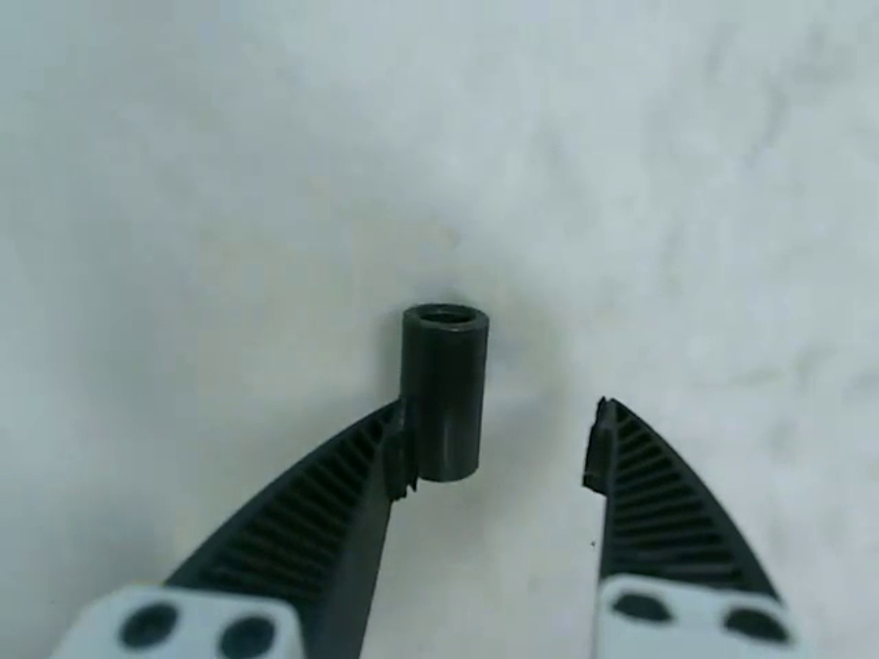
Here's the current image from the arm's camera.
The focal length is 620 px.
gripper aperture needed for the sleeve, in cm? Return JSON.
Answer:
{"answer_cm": 1.8}
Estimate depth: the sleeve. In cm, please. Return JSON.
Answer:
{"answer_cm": 12.6}
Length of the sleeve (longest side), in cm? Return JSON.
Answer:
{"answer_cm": 3.9}
